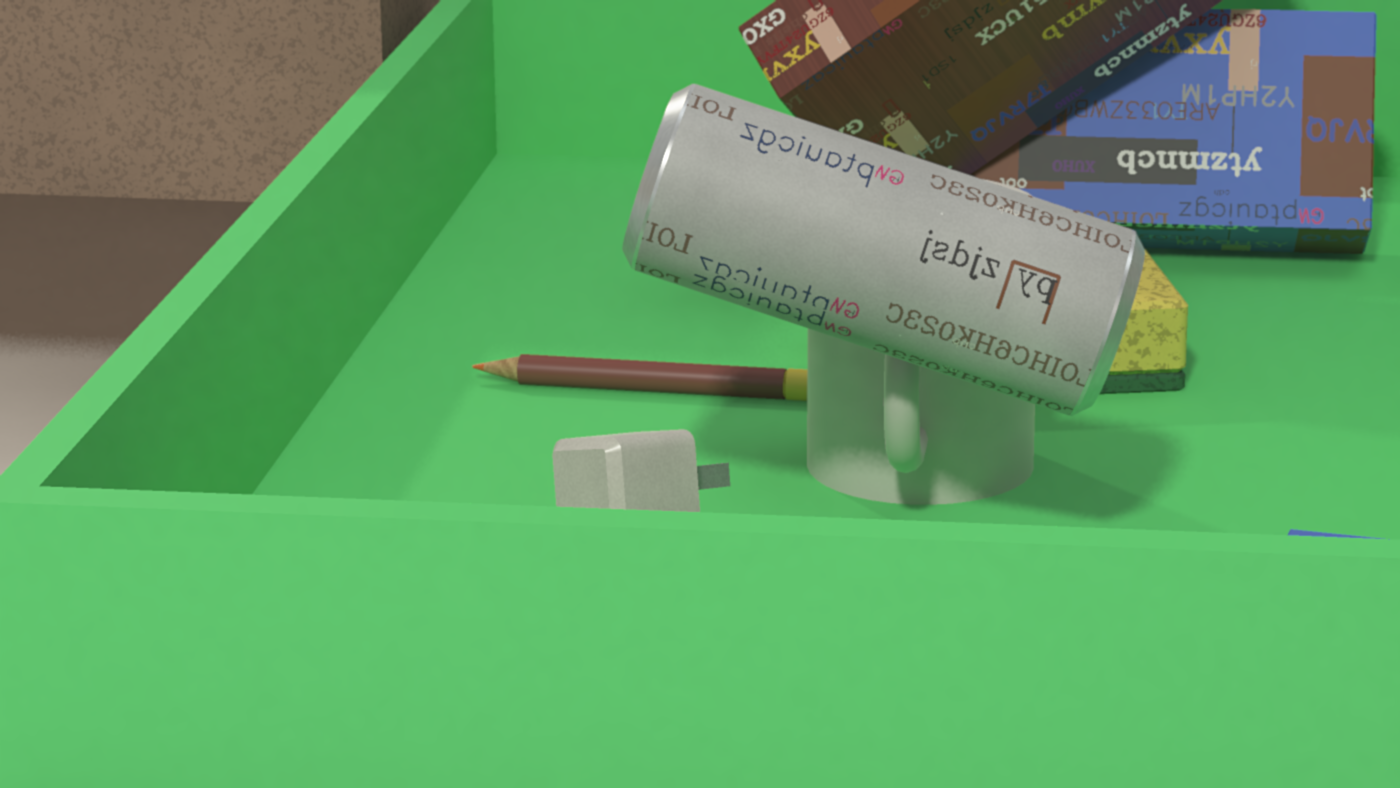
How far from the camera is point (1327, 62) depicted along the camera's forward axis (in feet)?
4.00

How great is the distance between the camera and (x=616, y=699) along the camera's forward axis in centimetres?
80.6

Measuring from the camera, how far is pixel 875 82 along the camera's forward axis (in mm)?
1168

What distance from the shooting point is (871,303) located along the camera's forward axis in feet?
3.00

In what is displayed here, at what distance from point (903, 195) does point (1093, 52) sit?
30.5 centimetres

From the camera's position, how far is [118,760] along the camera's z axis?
0.83m

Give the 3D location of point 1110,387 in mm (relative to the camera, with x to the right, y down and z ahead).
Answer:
(130, -2, 1097)

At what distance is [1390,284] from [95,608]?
55.6 cm

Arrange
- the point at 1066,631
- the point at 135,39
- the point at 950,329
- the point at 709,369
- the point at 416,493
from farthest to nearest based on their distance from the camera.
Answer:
the point at 135,39 → the point at 709,369 → the point at 416,493 → the point at 950,329 → the point at 1066,631

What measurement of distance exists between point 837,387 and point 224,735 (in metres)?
0.25

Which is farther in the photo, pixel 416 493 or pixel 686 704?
pixel 416 493

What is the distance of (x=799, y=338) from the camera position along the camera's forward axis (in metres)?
1.16

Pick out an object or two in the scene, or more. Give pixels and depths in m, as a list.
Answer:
- can (884, 250): 0.911 m
- pen (652, 376): 1.098 m

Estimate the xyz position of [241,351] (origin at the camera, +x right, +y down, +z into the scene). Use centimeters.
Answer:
(-13.3, -1.2, 100.1)

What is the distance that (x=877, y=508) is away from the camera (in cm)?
100.3

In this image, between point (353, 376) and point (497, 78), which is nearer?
point (353, 376)

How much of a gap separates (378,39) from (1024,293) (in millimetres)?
456

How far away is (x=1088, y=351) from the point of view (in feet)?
2.99
